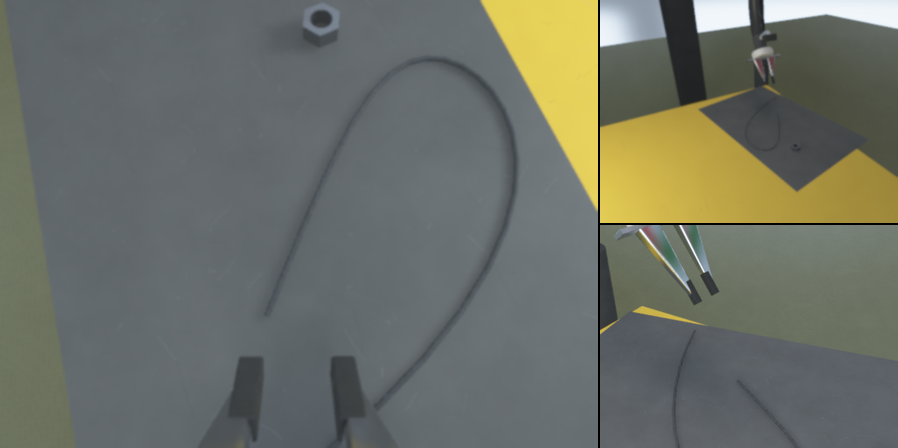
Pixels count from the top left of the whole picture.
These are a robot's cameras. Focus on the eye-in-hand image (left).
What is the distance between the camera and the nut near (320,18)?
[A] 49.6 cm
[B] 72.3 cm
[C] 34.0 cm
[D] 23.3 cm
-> [C]
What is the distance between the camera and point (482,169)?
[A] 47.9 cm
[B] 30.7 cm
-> [B]
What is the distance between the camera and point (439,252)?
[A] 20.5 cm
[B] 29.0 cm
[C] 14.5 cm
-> [B]
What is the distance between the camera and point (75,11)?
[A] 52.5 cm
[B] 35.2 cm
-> [B]
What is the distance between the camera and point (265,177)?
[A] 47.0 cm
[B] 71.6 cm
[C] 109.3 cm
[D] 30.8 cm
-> [D]
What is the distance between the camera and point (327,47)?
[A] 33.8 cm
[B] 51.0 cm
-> [A]
